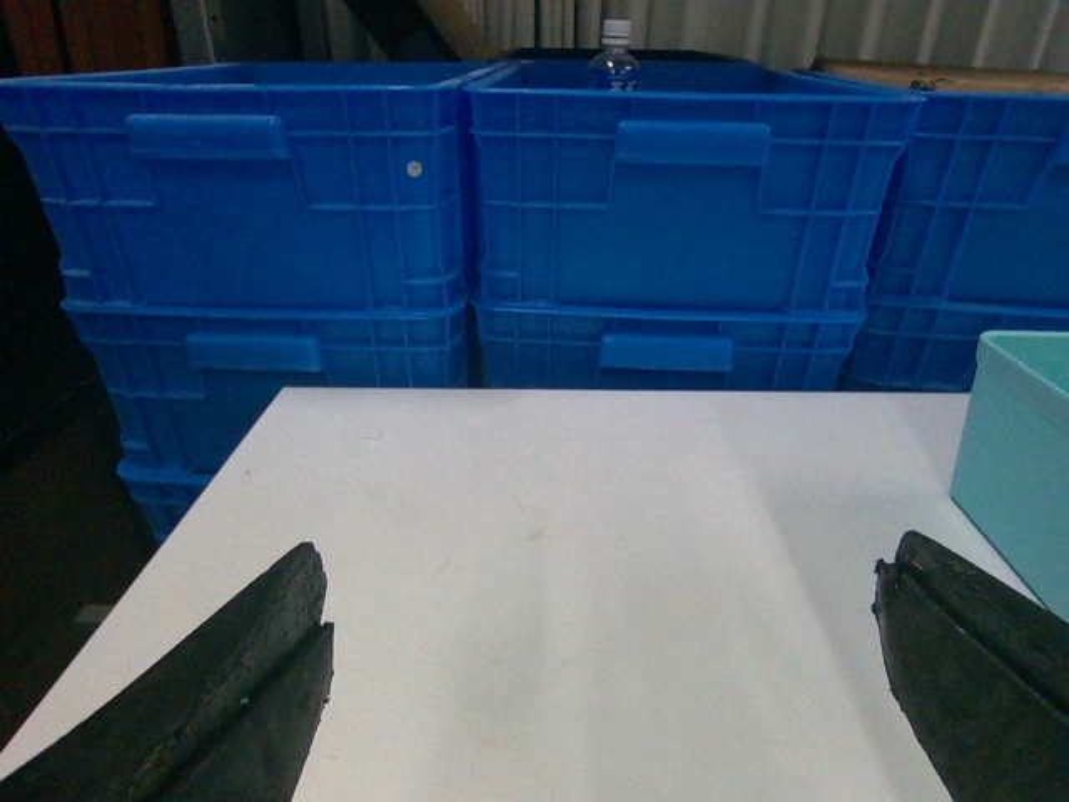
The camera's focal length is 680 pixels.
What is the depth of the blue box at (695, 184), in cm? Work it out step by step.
True size ≈ 29.6 cm
Endpoints: (477, 179), (883, 190)
Size in pixels = sqrt((883 - 477)^2 + (190 - 179)^2) = 406 px
Distance from the camera = focal length * true size / size in pixels = 680 * 29.6 / 406 = 49.6 cm
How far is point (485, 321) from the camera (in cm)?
54.8
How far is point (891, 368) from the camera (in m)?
0.591
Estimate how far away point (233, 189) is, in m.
0.464
